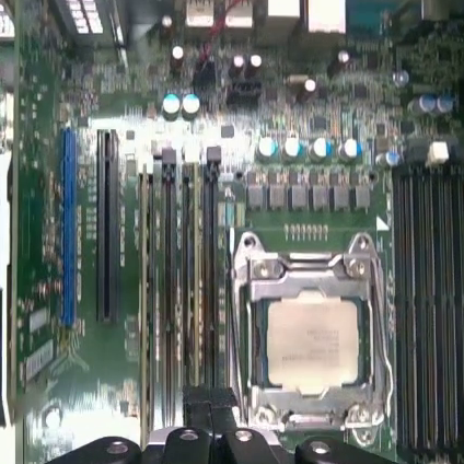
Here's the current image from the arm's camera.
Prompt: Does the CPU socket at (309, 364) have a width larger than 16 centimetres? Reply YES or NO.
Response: NO.

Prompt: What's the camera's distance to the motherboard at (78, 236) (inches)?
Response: 8.2 inches.

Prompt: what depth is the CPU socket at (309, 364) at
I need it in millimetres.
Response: 202 millimetres.

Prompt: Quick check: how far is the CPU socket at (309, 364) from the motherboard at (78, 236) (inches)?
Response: 4.9 inches.

